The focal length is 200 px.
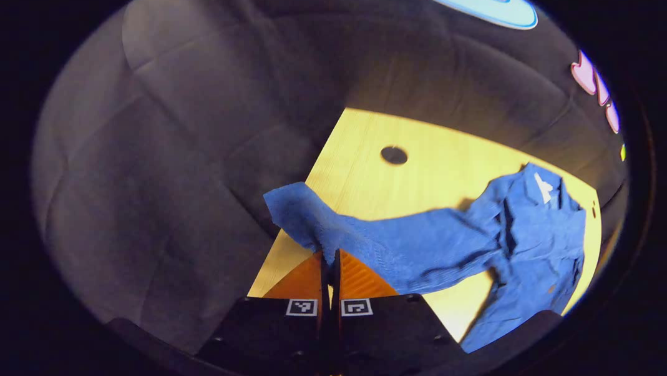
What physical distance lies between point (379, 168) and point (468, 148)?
9.13 inches

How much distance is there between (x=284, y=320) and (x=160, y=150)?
1.537ft

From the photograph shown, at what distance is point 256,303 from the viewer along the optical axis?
0.072 meters

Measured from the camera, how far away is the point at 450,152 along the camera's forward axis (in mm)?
375

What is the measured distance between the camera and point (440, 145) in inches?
15.23

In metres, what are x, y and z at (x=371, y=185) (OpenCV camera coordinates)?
(0.068, -0.004, 0.352)

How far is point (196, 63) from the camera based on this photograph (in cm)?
25.6

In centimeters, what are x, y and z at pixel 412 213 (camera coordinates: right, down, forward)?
(13.2, 5.0, 31.4)

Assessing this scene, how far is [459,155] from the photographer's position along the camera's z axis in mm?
369

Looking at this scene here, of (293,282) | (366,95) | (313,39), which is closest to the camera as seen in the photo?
(293,282)

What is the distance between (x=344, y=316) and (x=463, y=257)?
10.64 inches

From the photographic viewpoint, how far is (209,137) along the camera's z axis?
0.402 m

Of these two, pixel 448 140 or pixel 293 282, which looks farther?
pixel 448 140

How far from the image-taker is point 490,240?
0.797ft

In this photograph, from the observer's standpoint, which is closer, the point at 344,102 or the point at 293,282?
the point at 293,282

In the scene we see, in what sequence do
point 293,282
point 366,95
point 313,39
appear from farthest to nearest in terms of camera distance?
point 366,95
point 313,39
point 293,282

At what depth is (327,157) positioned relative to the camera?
399 mm

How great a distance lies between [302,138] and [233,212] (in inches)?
13.37

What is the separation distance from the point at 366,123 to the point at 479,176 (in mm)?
289

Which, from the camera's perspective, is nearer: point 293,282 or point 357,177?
point 293,282

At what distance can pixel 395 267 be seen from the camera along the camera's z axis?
0.809ft

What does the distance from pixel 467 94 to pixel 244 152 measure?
55.7 cm

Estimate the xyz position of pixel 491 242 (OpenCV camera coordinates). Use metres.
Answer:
(0.261, 0.106, 0.240)
